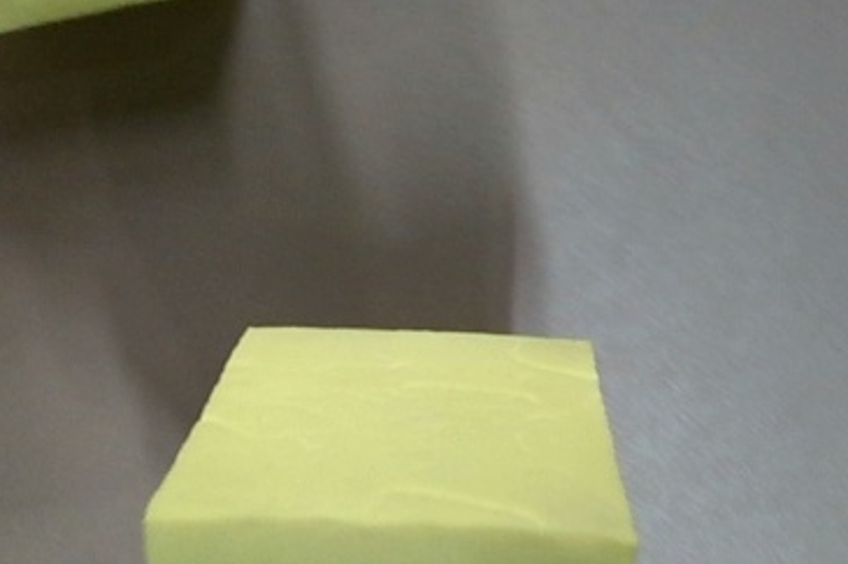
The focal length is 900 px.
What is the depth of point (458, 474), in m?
0.116
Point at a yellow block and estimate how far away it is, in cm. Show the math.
Location: (391, 539)
Endpoints: (147, 553), (633, 553)
Apparent span = 633 - 147 = 486 px
Physical span: about 5.9 cm
Depth = focal length * physical span / apparent span = 900 * 5.9 / 486 = 10.9 cm
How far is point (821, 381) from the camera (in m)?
0.207
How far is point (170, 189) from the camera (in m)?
0.191
